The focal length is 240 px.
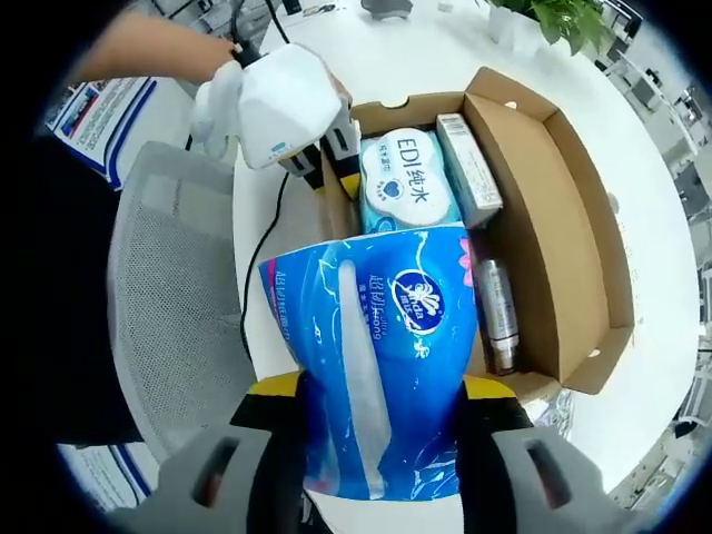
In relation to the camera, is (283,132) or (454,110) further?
(454,110)

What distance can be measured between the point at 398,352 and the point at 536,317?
15.5 cm

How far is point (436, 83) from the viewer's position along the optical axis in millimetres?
281

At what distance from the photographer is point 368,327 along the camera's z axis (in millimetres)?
81

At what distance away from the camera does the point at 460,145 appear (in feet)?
0.631

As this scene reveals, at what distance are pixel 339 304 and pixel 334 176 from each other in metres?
0.166

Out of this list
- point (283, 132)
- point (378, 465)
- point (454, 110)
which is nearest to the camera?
point (378, 465)

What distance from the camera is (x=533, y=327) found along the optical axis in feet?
0.553

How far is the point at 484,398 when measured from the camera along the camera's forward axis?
0.256 ft

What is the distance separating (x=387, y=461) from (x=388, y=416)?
25 millimetres

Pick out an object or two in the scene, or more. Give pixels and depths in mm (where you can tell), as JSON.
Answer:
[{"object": "soft blue tissue pack", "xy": [384, 356], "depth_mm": 79}, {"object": "potted plant", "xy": [562, 17]}, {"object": "wet-wipe pack", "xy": [406, 184], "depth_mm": 196}]

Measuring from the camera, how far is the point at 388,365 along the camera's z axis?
3.12 inches

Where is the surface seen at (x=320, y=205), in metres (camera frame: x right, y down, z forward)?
(-0.063, -0.080, 0.266)

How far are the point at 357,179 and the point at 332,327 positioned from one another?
181 mm

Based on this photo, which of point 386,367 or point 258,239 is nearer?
point 386,367

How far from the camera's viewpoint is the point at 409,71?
291 millimetres

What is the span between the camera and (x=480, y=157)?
7.38 inches

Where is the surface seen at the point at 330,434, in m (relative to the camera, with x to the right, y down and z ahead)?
(-0.018, 0.069, 0.081)
